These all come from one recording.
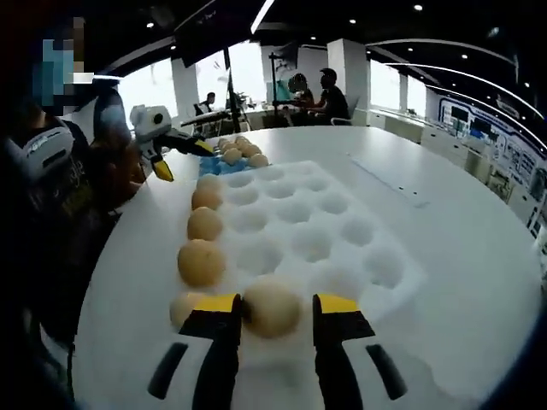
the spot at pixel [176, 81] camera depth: 320.1cm.
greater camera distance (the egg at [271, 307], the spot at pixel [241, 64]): The spot at pixel [241, 64].
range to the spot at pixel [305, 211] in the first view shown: 21.4cm.
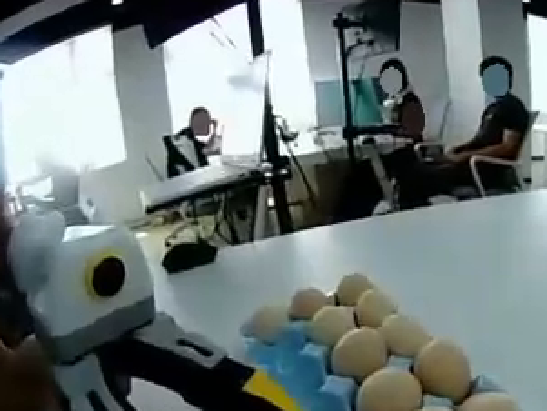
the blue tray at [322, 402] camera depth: 23.1cm.
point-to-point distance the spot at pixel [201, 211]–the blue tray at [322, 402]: 254.8cm.
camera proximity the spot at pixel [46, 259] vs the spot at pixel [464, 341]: The spot at pixel [46, 259].
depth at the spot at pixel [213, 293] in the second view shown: 52.6cm.
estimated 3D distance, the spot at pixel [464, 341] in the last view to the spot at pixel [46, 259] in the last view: 34.3cm.
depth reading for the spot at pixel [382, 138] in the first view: 70.1cm.
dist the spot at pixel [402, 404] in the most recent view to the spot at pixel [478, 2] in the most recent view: 465.3cm.
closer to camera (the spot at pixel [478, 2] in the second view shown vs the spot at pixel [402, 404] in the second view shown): The spot at pixel [402, 404] in the second view shown.
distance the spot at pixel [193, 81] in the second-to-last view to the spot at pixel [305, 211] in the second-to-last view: 506.6cm.
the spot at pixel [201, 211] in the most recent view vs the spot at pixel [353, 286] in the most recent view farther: The spot at pixel [201, 211] in the most recent view.
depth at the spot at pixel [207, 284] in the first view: 13.0cm.
